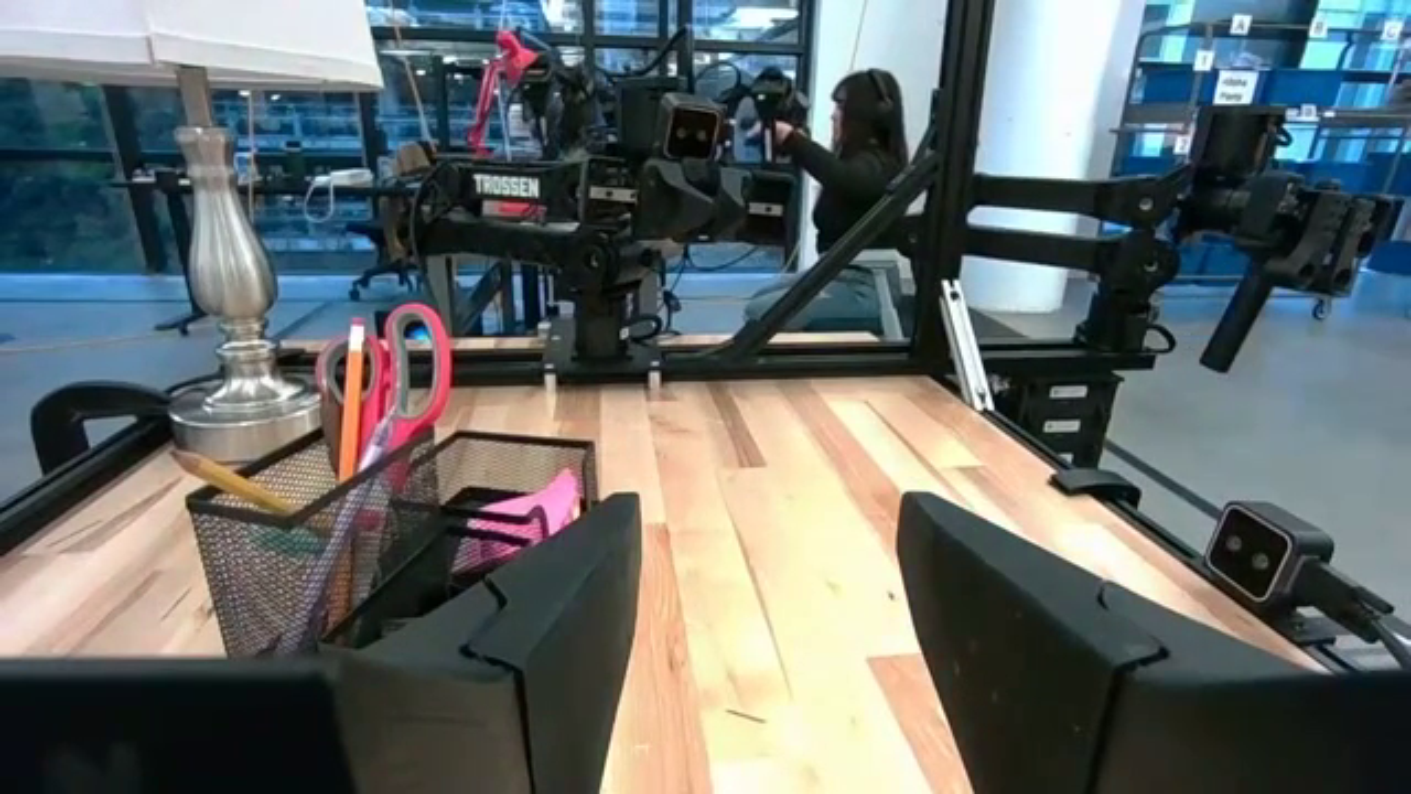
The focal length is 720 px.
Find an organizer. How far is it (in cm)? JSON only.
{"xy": [408, 510], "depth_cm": 36.3}
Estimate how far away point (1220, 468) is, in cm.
250.7
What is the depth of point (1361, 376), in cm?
348.7
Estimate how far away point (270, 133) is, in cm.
398.9
